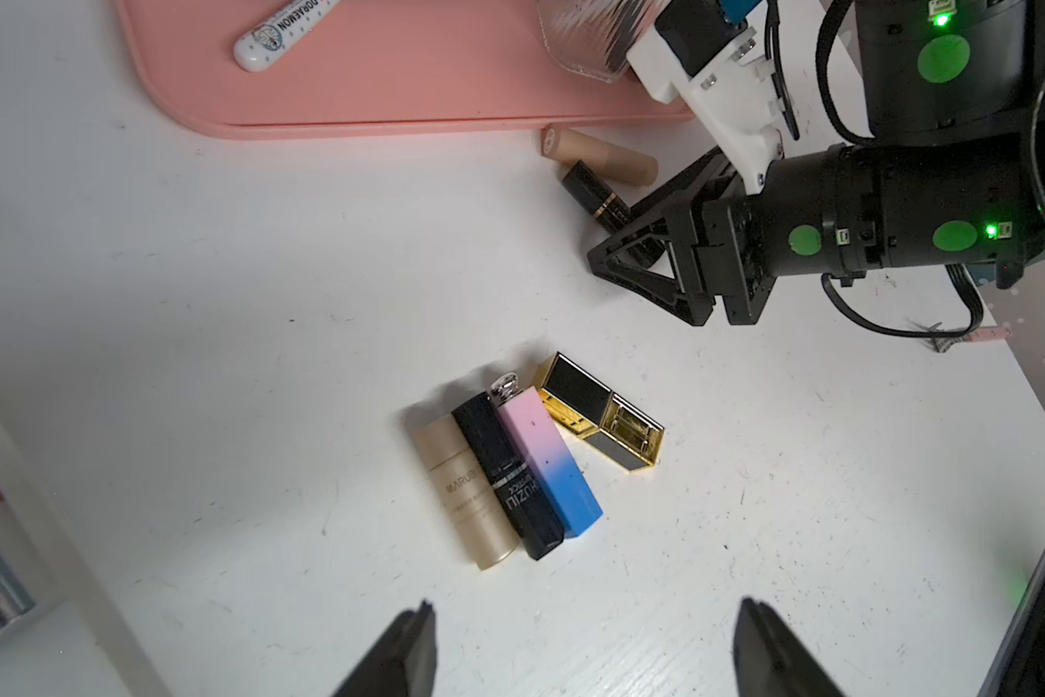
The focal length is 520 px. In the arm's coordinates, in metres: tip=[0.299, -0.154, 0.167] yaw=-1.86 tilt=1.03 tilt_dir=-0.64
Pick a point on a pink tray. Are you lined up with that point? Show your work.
Pink tray: pixel (433, 60)
Where the gripper would land if lowered straight down: (399, 617)
Gap right in the image ≈ -0.026 m (measured in the arm's xy plane; from this camera angle, the point appears right of the landing spot)
Gap up in the image ≈ 0.285 m
Image right, in the arm's axes = (cos(yaw), sin(yaw)) = (cos(-1.86), sin(-1.86)) = (-0.285, -0.958)
Image up, in the arm's axes = (-sin(yaw), cos(yaw)) = (0.958, -0.285)
Move = gap right * image right + gap up * image up = -0.026 * (-0.285, -0.958) + 0.285 * (0.958, -0.285) = (0.280, -0.056) m
Target = tip + move = (0.299, -0.154) + (0.280, -0.056) = (0.579, -0.210) m
Length of the move = sqrt(0.280^2 + (-0.056)^2) = 0.286 m
Lined up (within 0.02 m)? 0.286 >= 0.02, so no
